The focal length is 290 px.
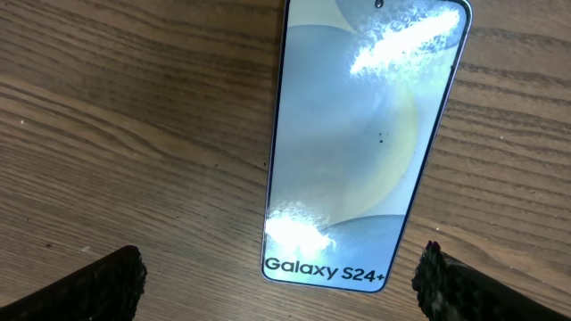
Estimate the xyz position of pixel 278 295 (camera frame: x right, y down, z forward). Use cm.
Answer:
(-0.5, 8.9, 19.1)

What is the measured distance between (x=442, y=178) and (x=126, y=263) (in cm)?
14.8

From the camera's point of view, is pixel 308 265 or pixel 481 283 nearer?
pixel 481 283

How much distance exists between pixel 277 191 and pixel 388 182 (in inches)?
2.23

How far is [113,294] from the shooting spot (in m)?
0.080

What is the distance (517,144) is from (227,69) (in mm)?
147

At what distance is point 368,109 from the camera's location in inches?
5.17

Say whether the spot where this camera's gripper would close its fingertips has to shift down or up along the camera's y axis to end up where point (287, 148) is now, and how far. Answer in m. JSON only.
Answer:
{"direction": "up", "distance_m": 0.040}

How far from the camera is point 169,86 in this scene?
141mm

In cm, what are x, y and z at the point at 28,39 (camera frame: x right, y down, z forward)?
(-12.2, -5.8, 13.6)

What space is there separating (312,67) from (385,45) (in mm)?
31

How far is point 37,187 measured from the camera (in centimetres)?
16.8

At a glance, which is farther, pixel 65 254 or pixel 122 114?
pixel 65 254

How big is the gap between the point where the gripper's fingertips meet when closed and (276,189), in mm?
59

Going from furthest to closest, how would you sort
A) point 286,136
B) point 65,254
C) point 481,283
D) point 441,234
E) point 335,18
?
point 65,254 > point 441,234 > point 286,136 > point 335,18 > point 481,283

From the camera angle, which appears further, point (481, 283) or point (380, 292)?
point (380, 292)

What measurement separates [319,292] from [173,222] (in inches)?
4.04

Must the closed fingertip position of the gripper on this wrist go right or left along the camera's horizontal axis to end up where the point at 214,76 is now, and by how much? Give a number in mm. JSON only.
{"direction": "left", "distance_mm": 33}

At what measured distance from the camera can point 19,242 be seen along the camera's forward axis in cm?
18.6

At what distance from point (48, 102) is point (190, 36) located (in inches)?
3.33

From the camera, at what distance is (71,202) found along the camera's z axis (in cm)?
17.1

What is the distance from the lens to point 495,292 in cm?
6.6

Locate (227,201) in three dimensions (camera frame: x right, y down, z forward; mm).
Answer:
(-34, 22, 165)

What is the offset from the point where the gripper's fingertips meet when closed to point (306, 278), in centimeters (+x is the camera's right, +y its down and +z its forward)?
(1.3, 3.6, 7.8)

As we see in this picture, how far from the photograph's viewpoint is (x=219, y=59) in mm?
135

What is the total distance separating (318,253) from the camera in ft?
0.541

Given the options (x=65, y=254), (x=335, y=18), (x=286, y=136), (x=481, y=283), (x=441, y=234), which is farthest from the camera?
(x=65, y=254)
